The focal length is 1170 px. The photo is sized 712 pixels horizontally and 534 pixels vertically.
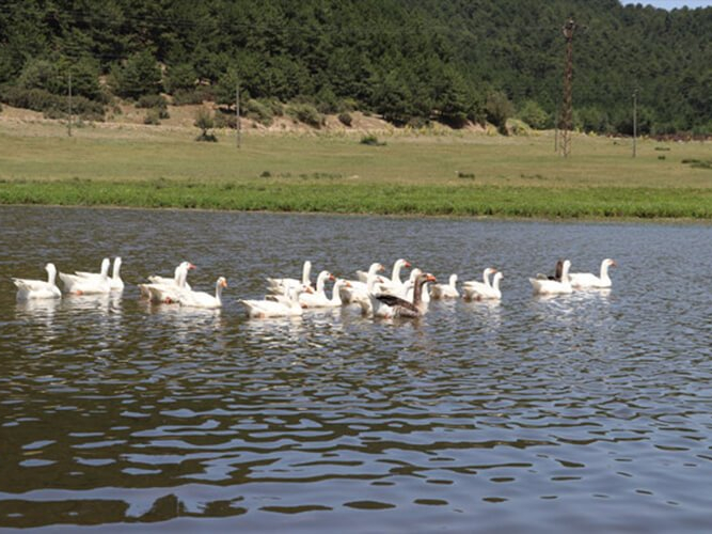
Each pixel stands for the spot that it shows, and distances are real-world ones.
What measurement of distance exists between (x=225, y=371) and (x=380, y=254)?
1911 centimetres

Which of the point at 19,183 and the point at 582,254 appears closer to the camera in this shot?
the point at 582,254

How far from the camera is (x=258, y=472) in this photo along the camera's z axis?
1174 centimetres

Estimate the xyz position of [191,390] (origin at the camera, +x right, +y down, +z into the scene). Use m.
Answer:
(-2.20, 1.65, 15.66)

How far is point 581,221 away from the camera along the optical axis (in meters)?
51.3

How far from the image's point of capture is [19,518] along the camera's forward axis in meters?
10.3

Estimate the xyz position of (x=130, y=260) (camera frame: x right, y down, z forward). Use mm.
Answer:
(-6495, -200, 33790)

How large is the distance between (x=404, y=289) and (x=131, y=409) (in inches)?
490

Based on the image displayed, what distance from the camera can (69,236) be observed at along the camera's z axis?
1595 inches

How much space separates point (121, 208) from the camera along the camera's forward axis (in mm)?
54828

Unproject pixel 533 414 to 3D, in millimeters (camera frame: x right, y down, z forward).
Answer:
(2203, 1838, 14560)

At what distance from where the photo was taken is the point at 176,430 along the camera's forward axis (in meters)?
13.4

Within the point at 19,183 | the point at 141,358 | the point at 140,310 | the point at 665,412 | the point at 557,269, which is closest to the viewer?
the point at 665,412

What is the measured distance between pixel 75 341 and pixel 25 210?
3433cm

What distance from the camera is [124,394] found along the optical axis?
15340 millimetres

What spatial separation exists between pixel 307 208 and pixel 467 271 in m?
22.5

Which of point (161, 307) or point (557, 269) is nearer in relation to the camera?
point (161, 307)

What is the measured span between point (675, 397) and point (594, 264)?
19808 mm

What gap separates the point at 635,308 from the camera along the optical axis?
25.5 meters

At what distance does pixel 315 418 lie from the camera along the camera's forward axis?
1418 cm

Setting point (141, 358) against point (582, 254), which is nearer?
point (141, 358)

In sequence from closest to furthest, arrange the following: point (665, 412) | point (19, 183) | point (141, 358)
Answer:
1. point (665, 412)
2. point (141, 358)
3. point (19, 183)

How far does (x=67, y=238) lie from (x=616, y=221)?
79.0ft
